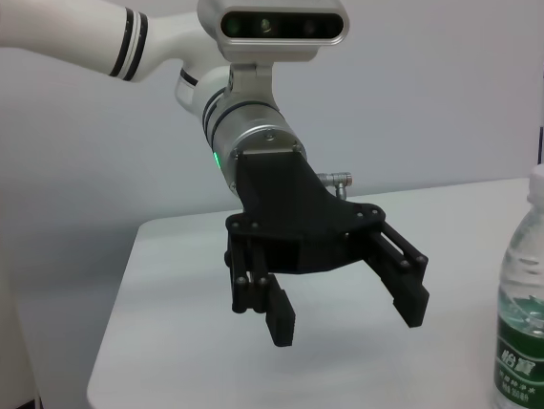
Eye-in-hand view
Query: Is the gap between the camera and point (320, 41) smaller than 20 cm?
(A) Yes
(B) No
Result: (B) No
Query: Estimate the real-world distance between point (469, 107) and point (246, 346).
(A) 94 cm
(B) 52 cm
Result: (B) 52 cm
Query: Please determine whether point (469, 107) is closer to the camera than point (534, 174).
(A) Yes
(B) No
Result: (B) No
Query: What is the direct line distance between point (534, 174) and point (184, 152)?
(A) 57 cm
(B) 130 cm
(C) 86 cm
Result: (A) 57 cm
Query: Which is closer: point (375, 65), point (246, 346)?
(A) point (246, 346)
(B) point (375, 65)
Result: (A) point (246, 346)
